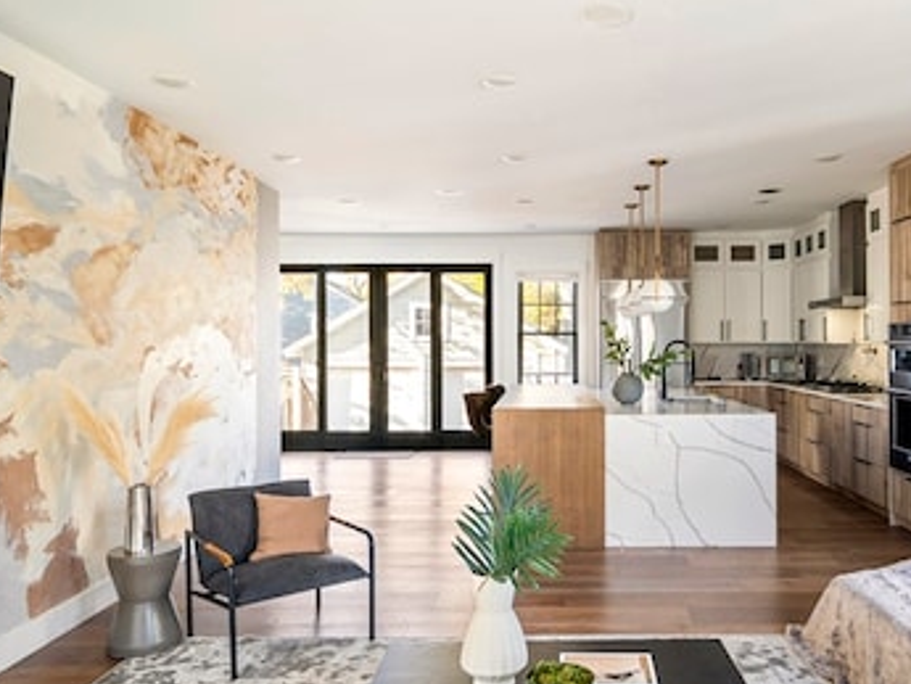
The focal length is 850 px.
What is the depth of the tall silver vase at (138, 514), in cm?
372.1
